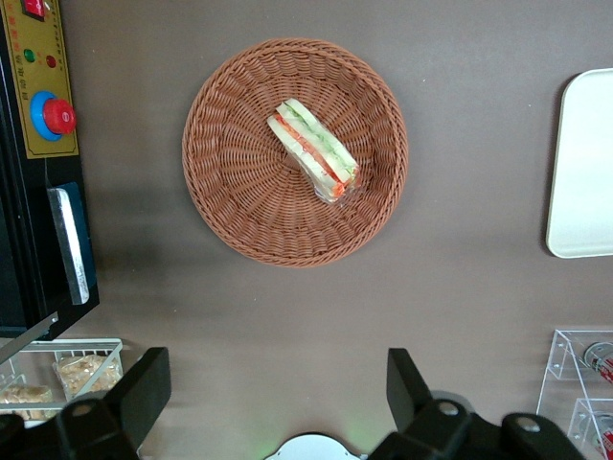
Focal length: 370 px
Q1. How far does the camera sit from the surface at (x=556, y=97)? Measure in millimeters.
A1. 501 millimeters

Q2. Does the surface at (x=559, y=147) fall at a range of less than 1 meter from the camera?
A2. Yep

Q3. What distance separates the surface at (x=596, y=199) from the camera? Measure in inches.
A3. 21.2 inches

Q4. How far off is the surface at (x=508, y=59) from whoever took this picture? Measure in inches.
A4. 19.2 inches

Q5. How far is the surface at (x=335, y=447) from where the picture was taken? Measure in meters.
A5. 0.658 meters

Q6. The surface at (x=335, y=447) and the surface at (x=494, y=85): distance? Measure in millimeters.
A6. 634 millimeters

